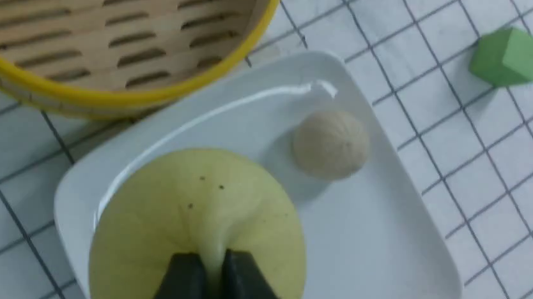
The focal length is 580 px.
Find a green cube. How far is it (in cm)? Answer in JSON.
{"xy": [509, 53], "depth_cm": 43.2}
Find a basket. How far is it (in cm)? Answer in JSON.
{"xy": [100, 5], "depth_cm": 35.3}
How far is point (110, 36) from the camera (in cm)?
35.0
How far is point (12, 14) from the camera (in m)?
0.34
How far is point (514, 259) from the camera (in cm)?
45.4
